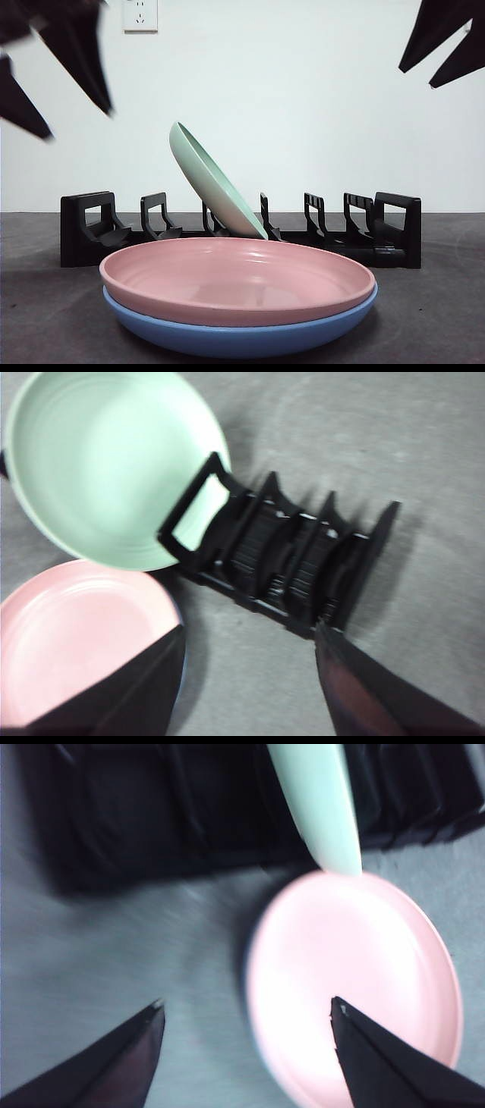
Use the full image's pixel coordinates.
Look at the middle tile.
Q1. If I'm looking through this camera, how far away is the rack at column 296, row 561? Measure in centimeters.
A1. 26.4 cm

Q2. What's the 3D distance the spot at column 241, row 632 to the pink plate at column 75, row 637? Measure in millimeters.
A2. 169 mm

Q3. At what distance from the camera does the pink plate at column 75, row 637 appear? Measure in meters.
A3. 0.348 m

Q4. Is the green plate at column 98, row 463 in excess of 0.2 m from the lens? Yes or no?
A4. Yes

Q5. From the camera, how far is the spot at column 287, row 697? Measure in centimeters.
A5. 29.6 cm

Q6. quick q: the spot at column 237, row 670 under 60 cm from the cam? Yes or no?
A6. Yes

